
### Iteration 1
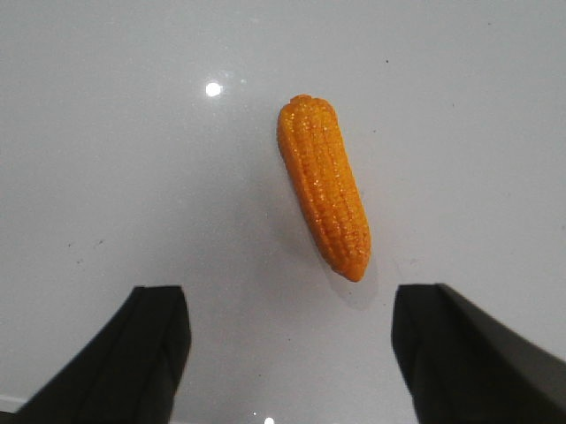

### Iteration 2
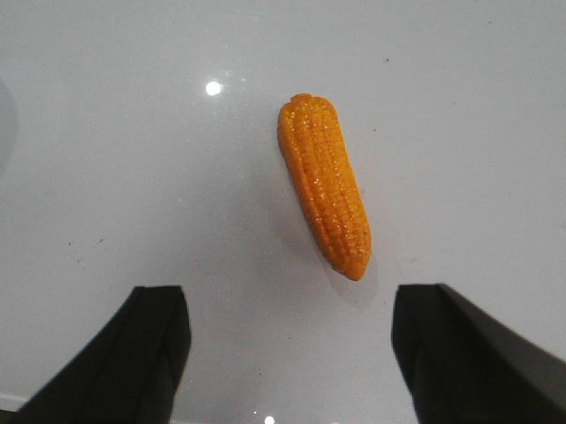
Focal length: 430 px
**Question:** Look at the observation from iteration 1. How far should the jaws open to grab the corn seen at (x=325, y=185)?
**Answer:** approximately 41 mm

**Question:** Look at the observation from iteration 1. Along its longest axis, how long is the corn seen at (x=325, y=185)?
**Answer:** approximately 137 mm

